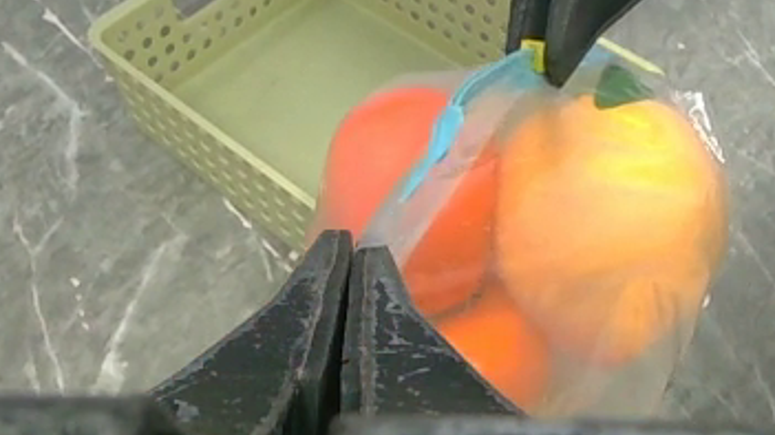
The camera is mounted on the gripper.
A grasp on the round orange toy fruit at (610,206) requires a jaw opening of about 74 mm.
The distance from the basket at (239,62) to the round orange toy fruit at (610,206) is 407 mm.
